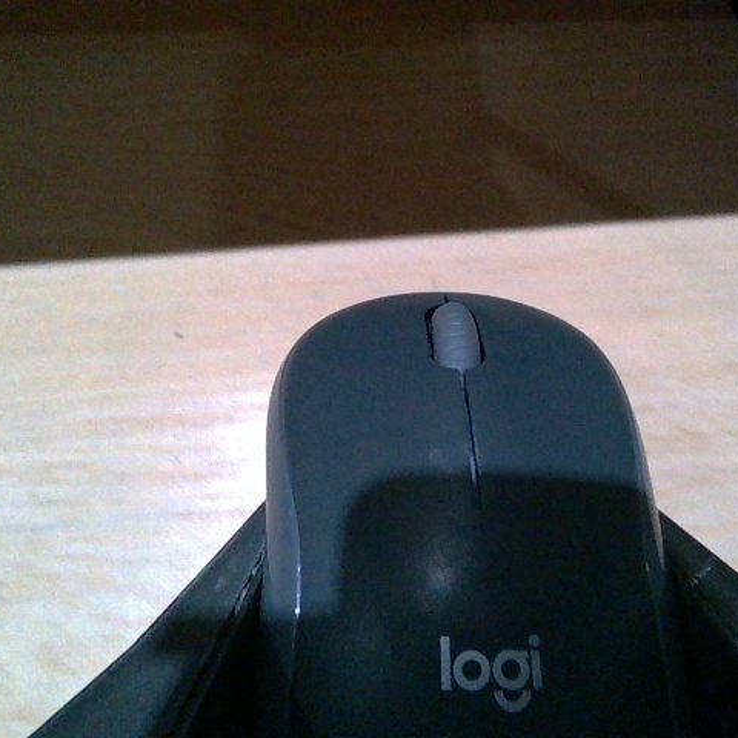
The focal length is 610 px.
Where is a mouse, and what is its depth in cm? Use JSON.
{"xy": [465, 583], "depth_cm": 7.1}
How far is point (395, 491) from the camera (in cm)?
7.7
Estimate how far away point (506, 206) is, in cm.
16.3
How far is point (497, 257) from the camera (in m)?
0.154
